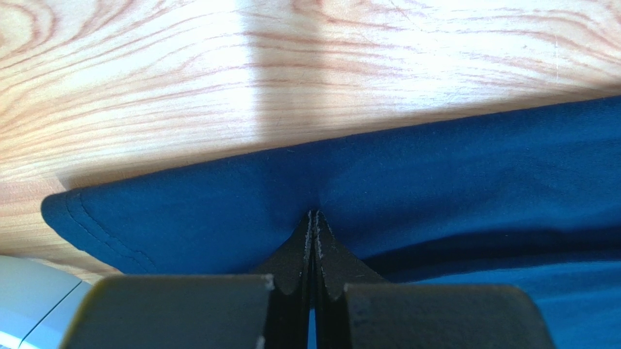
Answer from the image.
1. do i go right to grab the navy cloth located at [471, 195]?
yes
